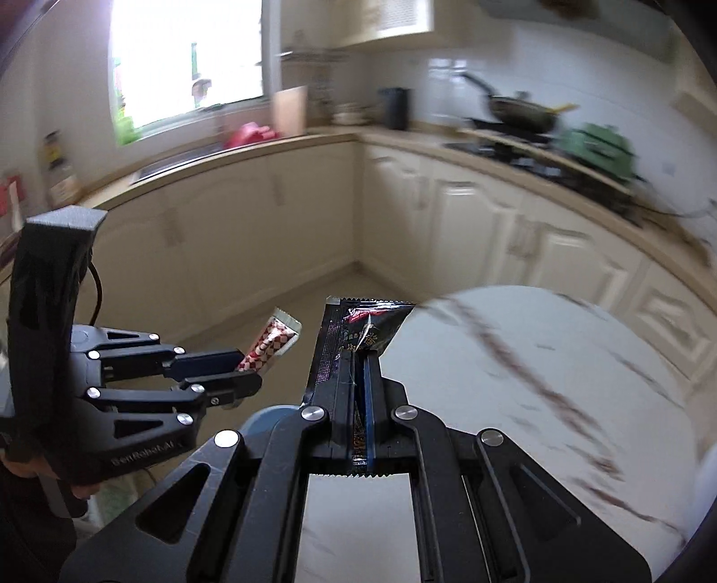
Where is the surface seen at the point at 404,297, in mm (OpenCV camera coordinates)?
(241, 41, 1345)

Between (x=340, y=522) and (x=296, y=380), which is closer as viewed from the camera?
(x=340, y=522)

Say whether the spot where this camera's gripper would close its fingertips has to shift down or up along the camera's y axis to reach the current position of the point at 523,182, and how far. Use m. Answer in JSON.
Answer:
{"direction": "up", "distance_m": 0.339}

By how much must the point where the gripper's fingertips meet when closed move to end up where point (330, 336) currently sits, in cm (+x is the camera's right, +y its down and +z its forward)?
(-1.4, -1.2, 1.4)

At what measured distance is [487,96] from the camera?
0.695 m

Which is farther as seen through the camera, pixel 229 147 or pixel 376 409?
pixel 229 147

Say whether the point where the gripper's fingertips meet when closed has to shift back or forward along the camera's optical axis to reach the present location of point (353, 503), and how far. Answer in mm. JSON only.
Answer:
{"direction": "forward", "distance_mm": 39}

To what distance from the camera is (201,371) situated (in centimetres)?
16.0

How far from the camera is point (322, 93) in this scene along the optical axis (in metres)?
1.350

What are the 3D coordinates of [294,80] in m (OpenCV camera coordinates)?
(-0.346, -1.168, 1.210)

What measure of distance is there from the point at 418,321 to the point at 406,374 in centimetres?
7.8

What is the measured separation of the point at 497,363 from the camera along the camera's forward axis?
0.272 m

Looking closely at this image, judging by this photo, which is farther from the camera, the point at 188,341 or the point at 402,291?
the point at 402,291

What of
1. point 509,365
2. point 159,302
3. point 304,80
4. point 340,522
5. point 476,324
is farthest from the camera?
point 304,80

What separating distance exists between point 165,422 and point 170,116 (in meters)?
1.593

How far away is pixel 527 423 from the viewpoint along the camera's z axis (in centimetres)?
21.1

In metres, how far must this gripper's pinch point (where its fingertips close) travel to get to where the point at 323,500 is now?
0.139

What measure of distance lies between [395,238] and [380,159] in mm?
357

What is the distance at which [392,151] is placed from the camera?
99.8 centimetres

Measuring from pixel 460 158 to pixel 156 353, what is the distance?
0.918 metres

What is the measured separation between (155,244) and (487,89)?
124.7cm

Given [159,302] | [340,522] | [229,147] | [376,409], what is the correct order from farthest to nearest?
[229,147] → [159,302] → [340,522] → [376,409]

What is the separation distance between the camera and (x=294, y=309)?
133.4cm

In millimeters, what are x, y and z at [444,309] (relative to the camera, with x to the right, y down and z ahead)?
(113, 26, 341)

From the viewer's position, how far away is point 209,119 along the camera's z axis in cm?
104.7

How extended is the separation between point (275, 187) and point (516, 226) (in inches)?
34.15

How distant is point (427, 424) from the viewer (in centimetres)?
7.0
